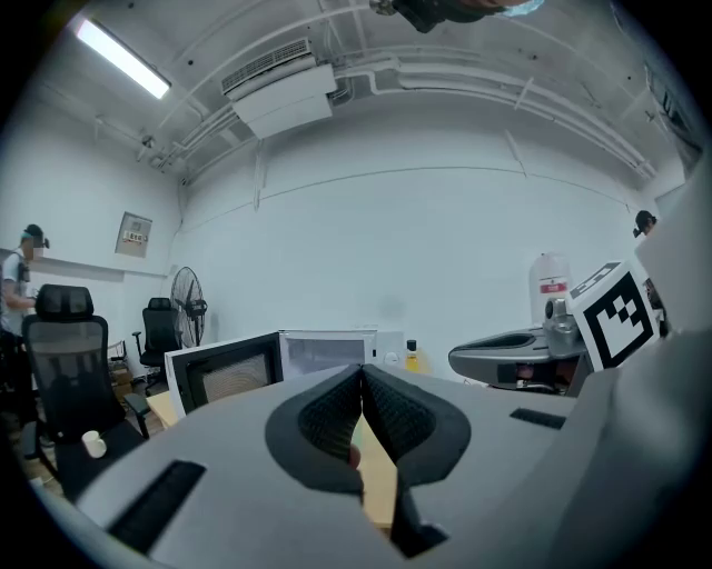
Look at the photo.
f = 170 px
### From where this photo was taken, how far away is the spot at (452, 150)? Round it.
Close to 44 inches.

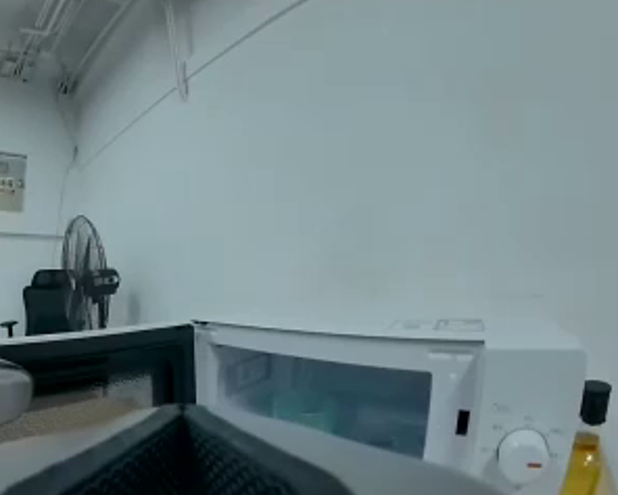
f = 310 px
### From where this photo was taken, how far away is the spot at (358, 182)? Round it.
Close to 40 inches.

